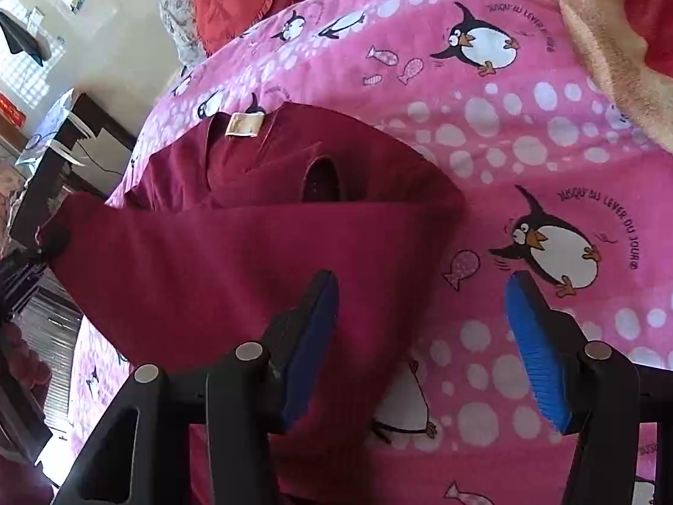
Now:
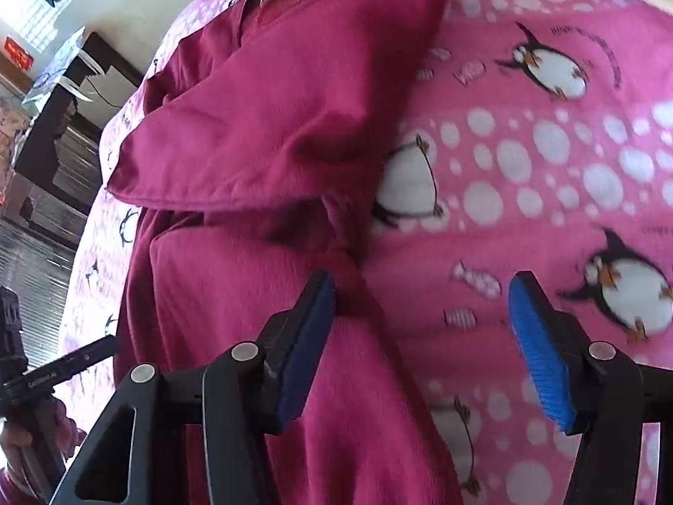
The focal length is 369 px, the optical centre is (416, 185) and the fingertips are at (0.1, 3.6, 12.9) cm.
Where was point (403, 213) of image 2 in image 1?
[396, 428]
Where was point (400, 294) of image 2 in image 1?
out of view
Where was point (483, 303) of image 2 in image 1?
out of view
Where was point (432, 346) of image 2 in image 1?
out of view
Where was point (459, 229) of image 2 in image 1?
[452, 450]
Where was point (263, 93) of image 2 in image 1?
[224, 280]
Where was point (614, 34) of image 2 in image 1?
[634, 195]
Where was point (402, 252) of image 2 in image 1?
[397, 469]
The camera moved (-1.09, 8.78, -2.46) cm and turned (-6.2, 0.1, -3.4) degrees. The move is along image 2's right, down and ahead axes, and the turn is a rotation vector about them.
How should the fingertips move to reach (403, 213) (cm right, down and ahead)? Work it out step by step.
In image 1: (396, 428)
Lens distortion: too large to triangulate
Depth ≈ 19.1 cm
Right of the camera = (x − centre x) × depth ÷ focal length = (403 − 416) × 19.1 ÷ 369 = -0.7 cm
Down from the camera = (y − centre y) × depth ÷ focal length = (213 − 185) × 19.1 ÷ 369 = 1.4 cm
Offset = (right, down, depth) − fingertips = (-0.7, 1.4, 19.1) − (0.1, 3.6, 12.9) = (-0.8, -2.2, 6.2) cm
Between the fingers? no
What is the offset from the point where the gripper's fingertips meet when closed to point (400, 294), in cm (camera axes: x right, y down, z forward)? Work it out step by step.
In image 1: out of view, so can't triangulate
Depth ≈ 16.7 cm
Right of the camera ≈ -0.7 cm
Down from the camera ≈ 5.1 cm
Offset = (right, down, depth) − fingertips = (-0.7, 5.1, 16.7) − (0.1, 3.6, 12.9) = (-0.8, 1.5, 3.8) cm
Between the fingers? no
